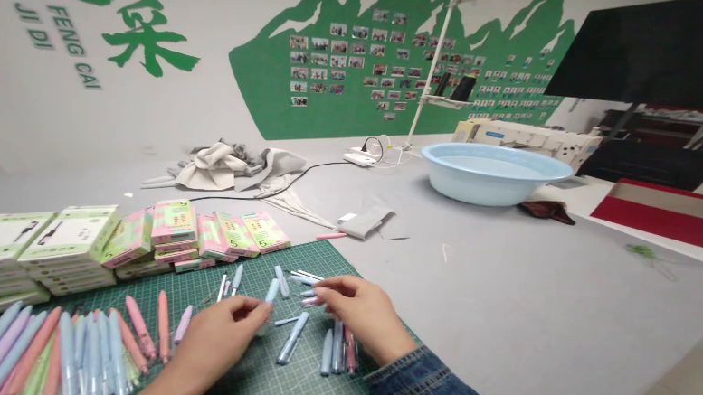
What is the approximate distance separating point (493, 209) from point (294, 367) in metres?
0.729

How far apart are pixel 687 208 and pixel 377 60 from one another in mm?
3096

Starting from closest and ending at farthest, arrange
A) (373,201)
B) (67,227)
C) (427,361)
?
(427,361)
(67,227)
(373,201)

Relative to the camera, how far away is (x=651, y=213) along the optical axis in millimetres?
784

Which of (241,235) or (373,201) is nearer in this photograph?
(241,235)

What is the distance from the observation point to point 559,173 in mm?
871

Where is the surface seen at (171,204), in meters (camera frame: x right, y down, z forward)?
(-0.370, 0.019, 0.554)

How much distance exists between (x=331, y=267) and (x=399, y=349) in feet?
0.889

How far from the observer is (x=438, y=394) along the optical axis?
8.91 inches

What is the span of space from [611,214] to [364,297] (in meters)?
0.878

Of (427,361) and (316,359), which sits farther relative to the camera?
(316,359)

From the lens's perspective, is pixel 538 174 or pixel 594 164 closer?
pixel 538 174

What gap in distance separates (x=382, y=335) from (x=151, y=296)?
37.4 centimetres

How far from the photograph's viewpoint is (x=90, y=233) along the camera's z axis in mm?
406

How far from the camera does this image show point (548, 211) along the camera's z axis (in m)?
0.795

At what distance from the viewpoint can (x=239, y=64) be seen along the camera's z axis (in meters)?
2.689

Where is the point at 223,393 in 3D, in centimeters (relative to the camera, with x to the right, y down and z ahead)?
(-14.1, 28.3, 27.4)

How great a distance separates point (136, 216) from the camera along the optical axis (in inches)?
20.05

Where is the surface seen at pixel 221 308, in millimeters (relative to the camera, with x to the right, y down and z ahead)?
(-145, 163, 289)

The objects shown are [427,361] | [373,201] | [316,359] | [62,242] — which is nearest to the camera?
[427,361]

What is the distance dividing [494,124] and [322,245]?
1194 millimetres

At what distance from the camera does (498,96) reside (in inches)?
191.55

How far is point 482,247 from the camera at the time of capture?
62.7cm
